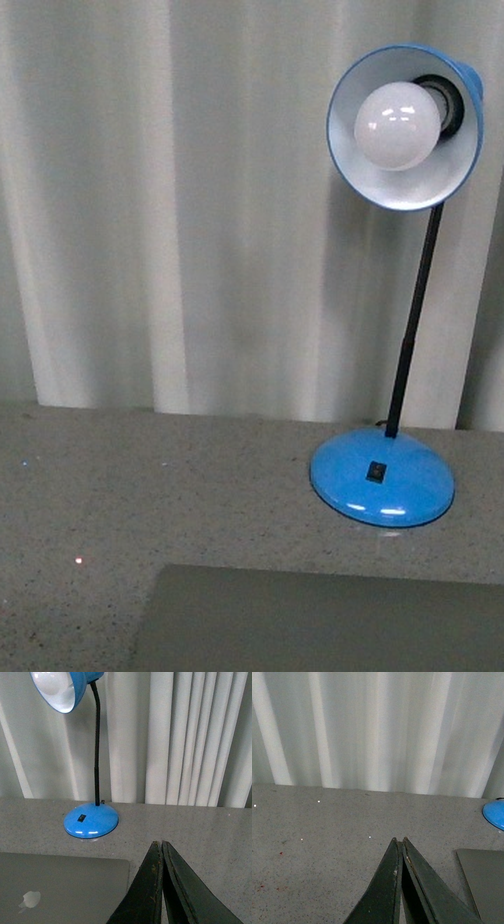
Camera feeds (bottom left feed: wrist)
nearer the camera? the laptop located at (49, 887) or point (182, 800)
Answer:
The laptop located at (49, 887)
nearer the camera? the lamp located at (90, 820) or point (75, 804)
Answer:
The lamp located at (90, 820)
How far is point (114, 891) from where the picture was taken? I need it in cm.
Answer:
36.6cm
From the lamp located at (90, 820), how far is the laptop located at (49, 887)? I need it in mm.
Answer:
183mm
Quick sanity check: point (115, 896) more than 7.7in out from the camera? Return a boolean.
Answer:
True
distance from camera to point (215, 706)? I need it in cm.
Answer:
45.8cm
